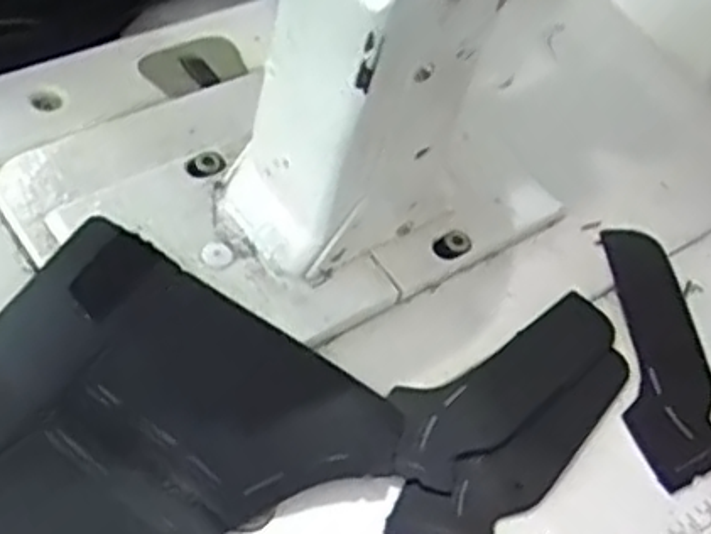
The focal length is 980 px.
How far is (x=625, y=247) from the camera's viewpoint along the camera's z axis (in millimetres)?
447

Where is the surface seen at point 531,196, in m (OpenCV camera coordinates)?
(0.078, -0.031, 0.437)

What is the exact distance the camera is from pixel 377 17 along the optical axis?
0.290 m

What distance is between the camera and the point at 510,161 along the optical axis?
460 millimetres

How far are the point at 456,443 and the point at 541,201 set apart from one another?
130 mm

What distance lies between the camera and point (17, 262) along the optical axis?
1.251ft

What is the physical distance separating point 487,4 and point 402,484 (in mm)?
167

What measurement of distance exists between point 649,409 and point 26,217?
0.260m

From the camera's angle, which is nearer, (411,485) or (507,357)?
(411,485)

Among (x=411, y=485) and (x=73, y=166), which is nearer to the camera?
(x=411, y=485)

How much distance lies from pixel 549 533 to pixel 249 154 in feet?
0.596

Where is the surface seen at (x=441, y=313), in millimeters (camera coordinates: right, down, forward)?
(35, 19, 404)

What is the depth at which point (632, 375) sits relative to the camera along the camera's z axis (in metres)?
0.404

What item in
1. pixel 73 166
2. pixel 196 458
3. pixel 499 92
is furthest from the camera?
pixel 499 92

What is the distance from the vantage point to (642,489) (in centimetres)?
36.9

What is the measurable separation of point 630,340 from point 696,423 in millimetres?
43

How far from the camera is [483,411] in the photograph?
37.4cm

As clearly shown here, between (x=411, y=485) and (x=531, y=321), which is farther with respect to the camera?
(x=531, y=321)

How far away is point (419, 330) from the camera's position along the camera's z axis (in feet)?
1.305

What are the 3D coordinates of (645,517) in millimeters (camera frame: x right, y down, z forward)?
(106, 92, 359)

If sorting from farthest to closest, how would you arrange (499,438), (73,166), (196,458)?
(73,166)
(499,438)
(196,458)

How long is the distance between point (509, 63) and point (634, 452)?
8.52 inches

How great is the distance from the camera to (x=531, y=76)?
20.01 inches
